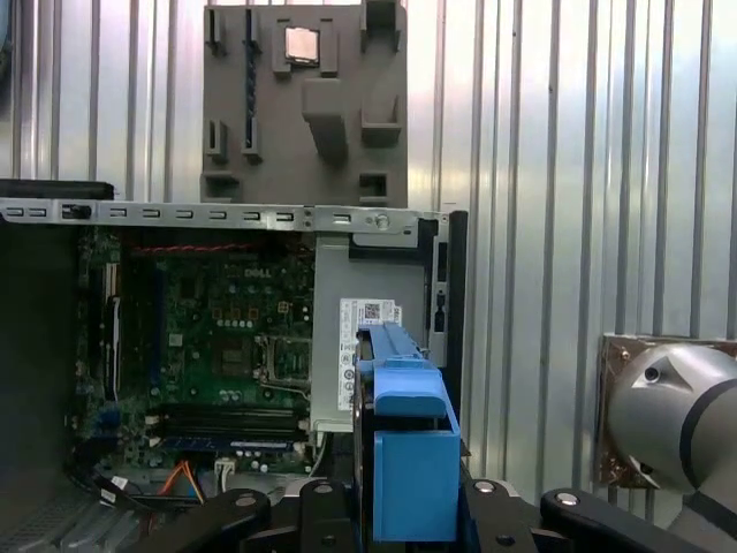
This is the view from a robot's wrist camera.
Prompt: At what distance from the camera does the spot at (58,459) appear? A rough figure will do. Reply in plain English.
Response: In this image, the depth of the spot at (58,459) is roughly 43 cm.

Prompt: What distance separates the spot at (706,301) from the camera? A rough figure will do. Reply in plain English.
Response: Measured from the camera, the spot at (706,301) is 48 cm away.

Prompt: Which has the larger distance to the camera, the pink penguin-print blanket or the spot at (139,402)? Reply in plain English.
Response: I can't see the pink penguin-print blanket here.

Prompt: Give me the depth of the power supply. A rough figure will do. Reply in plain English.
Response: The power supply appears at a camera distance of 32 cm.

